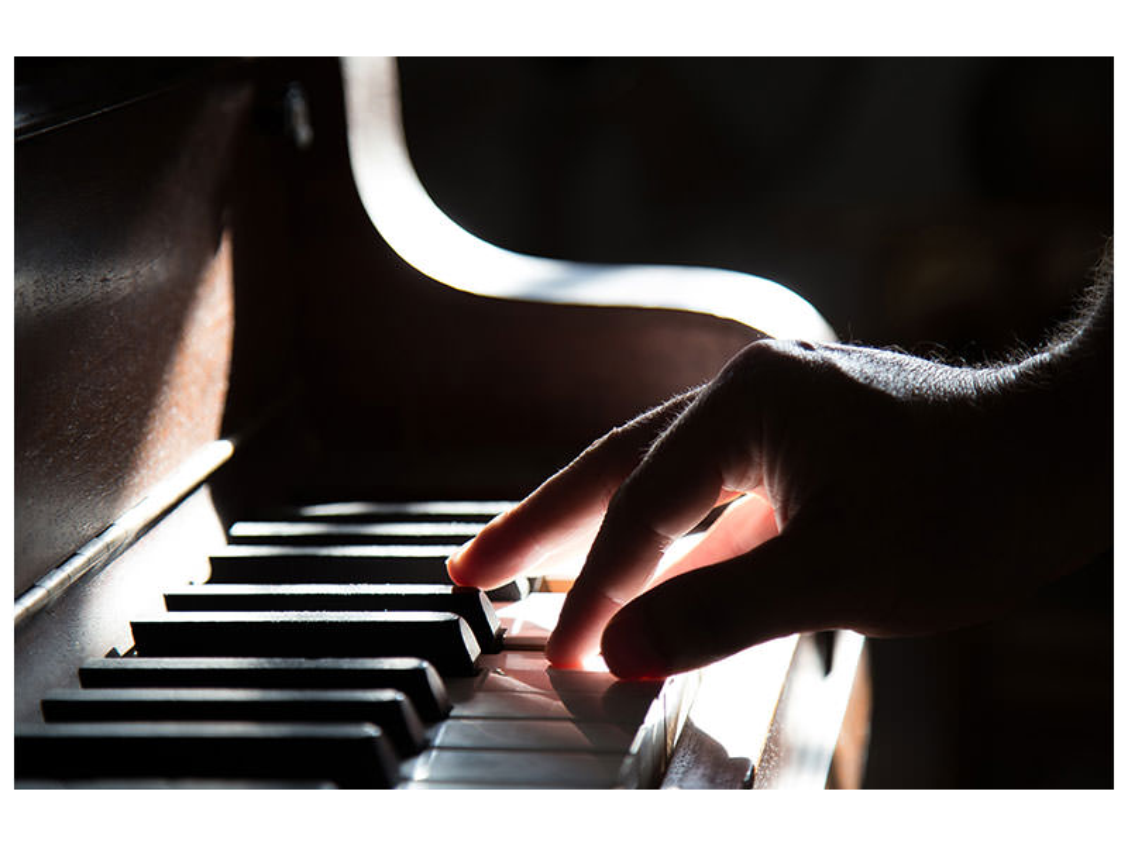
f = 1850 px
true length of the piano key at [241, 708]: 0.090 m
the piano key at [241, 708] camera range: 0.443 m
